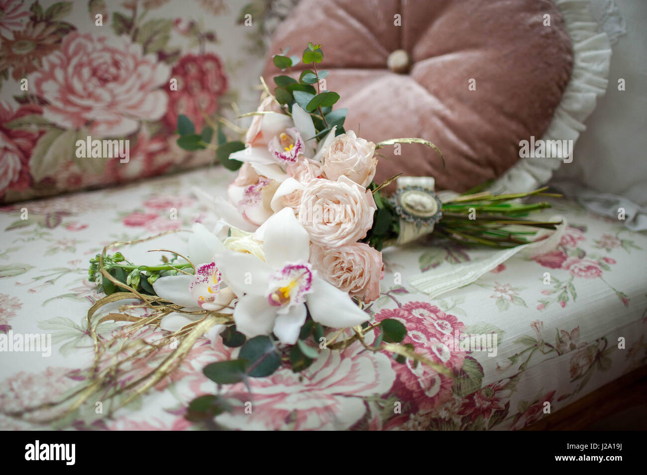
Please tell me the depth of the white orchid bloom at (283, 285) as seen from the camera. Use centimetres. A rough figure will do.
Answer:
37 cm
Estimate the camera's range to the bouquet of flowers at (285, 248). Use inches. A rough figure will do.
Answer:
15 in
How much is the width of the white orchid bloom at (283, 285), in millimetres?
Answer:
105 mm
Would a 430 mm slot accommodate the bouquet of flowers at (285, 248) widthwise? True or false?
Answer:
true
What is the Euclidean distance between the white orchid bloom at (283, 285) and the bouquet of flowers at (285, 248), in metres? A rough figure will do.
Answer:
0.03 m
